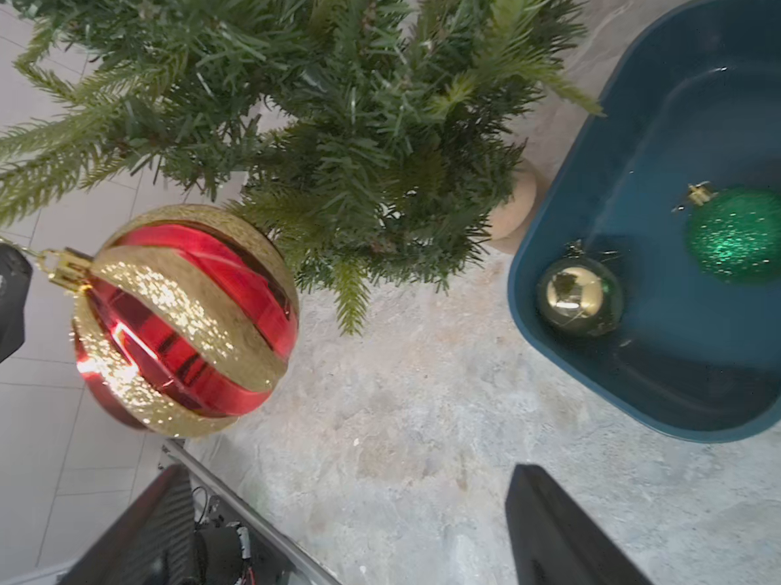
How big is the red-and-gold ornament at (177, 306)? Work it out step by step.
Physical size ≈ 8.1 cm
Endpoints: (137, 217), (231, 423)
Apparent size = √((231 - 137)² + (423 - 217)²) = 226 px
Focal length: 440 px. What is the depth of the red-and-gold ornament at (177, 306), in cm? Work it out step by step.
Distance from the camera = focal length × physical size / apparent size = 440 × 8.1 / 226 = 15.8 cm
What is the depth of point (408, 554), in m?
0.418
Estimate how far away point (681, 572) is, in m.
0.279
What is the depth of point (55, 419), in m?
0.734
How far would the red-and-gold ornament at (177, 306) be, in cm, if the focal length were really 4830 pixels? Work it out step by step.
Distance from the camera = focal length × physical size / apparent size = 4830 × 8.1 / 226 = 173.1 cm
